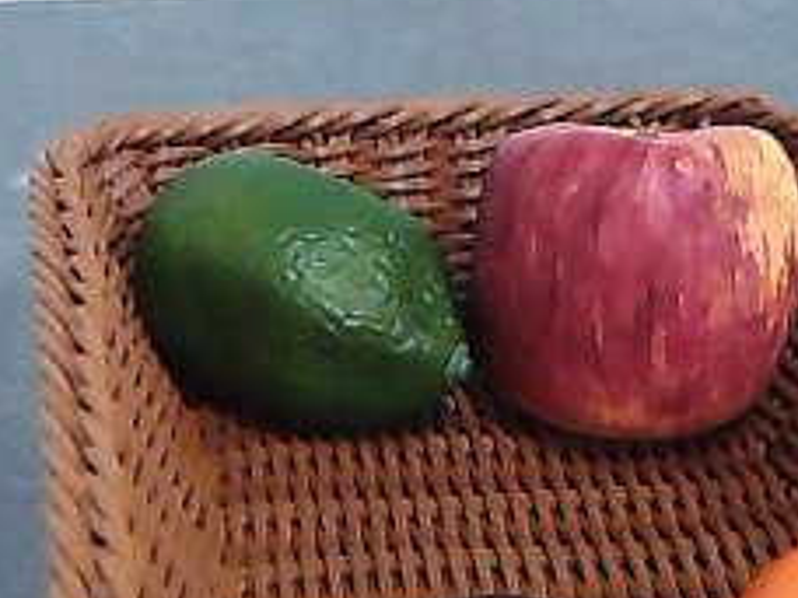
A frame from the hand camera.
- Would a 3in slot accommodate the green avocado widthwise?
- Yes
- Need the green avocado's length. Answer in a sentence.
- The true length of the green avocado, not its pixel size, is 3.2in.
